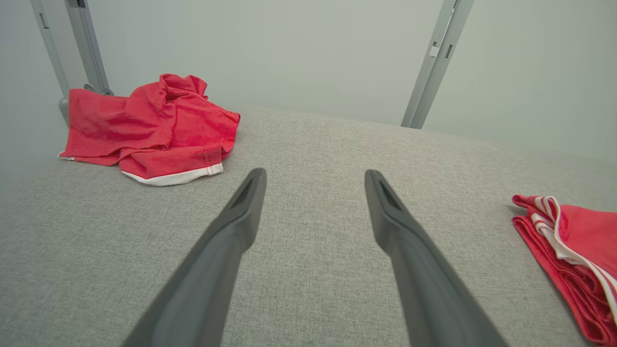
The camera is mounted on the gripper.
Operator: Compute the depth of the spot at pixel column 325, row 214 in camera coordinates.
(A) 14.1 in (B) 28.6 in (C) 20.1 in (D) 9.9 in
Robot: D
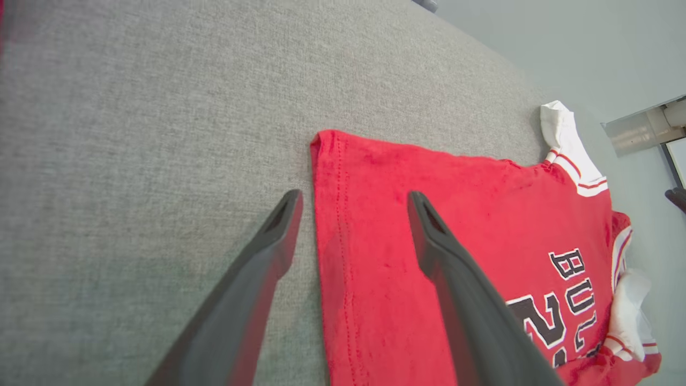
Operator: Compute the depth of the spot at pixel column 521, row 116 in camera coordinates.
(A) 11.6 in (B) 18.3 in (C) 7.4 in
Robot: A
